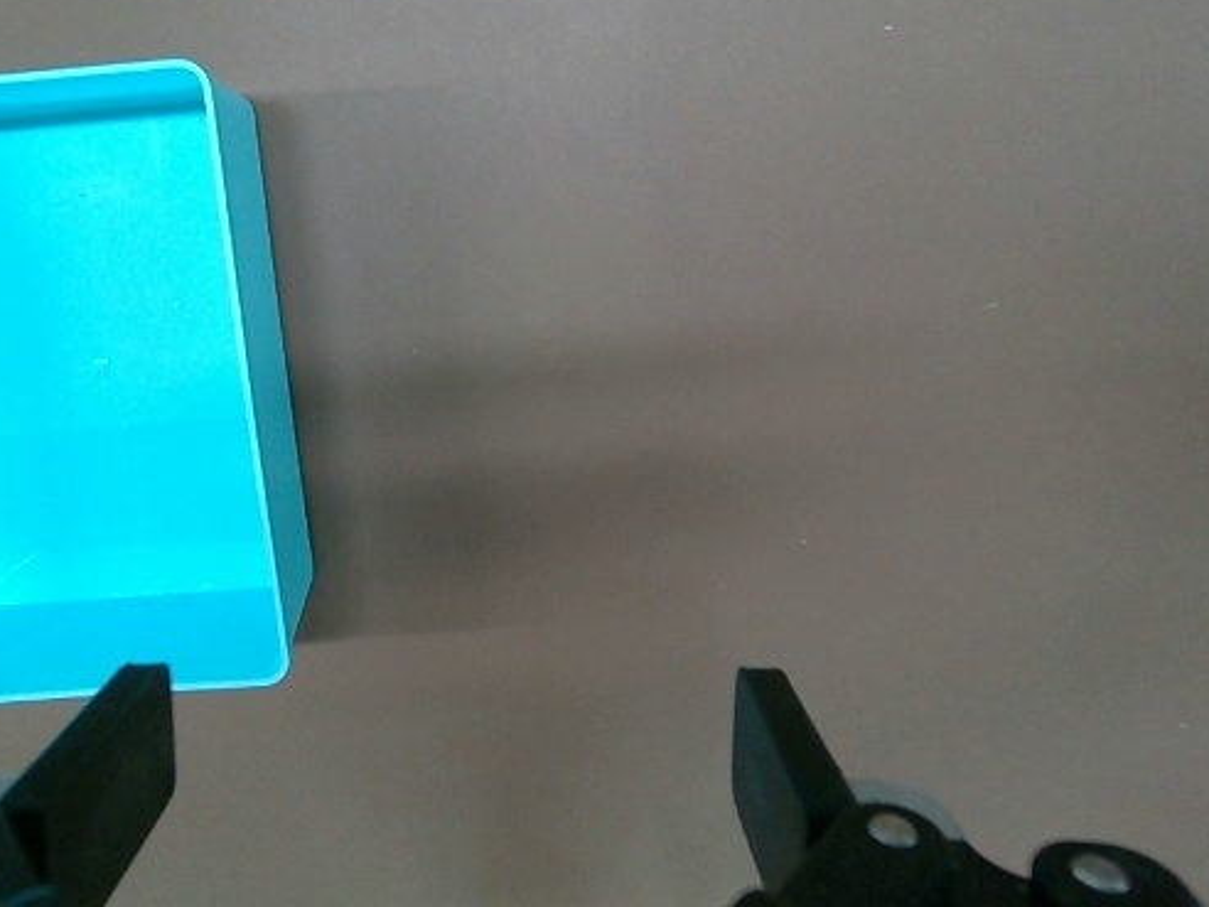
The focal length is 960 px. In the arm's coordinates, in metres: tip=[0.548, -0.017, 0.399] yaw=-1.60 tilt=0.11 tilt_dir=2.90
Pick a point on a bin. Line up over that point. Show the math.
Bin: pixel (254, 369)
Going straight down, the gripper lands at: (518, 297)
Offset right in the picture ≈ -0.131 m
Offset up in the picture ≈ -0.021 m
Picture right, in the arm's axes = (cos(yaw), sin(yaw)) = (cos(-1.60), sin(-1.60)) = (-0.029, -1.000)
Picture up, in the arm's axes = (-sin(yaw), cos(yaw)) = (1.000, -0.029)
Move = offset right * picture right + offset up * picture up = -0.131 * (-0.029, -1.000) + (-0.021) * (1.000, -0.029) = (-0.017, 0.132) m
New position = tip + move = (0.548, -0.017) + (-0.017, 0.132) = (0.531, 0.115) m
Length of the move = sqrt((-0.017)^2 + 0.132^2) = 0.133 m
Lined up already (within 0.02 m)? 0.133 >= 0.02, so no
